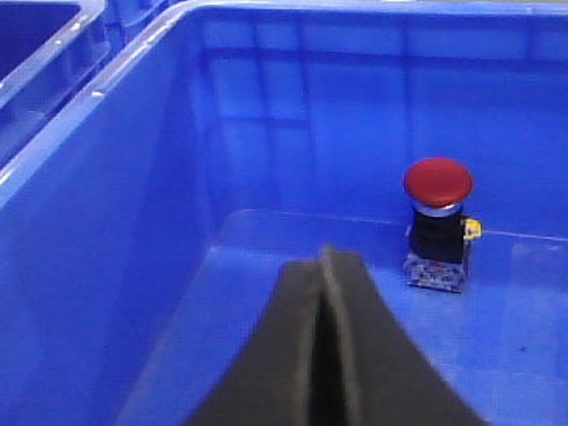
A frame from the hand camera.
1. Which way should someone move the red button so it appears centred left-to-right in the photo, with the camera unchanged? Answer in JSON.
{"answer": "left"}
2. At a 2 cm opening, is the red button narrow enough for the gripper fingers? Answer in JSON.
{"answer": false}
